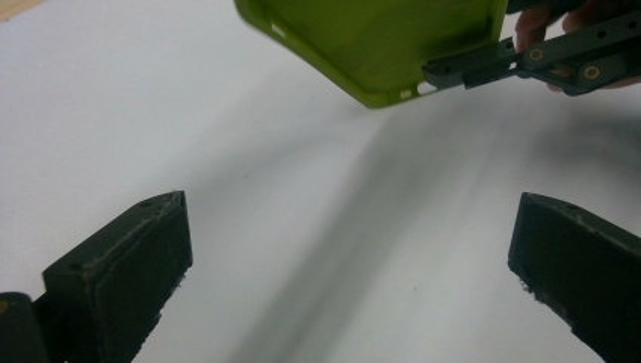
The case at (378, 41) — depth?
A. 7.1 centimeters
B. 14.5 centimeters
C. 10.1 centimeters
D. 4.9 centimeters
B
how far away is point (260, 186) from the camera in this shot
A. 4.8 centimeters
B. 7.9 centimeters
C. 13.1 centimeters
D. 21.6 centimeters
D
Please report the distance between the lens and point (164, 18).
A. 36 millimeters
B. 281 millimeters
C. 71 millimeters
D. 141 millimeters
B
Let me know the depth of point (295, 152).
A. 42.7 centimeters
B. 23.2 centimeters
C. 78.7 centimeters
B
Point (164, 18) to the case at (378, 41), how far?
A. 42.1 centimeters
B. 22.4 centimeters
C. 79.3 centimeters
B
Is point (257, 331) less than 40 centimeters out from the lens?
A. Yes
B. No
A
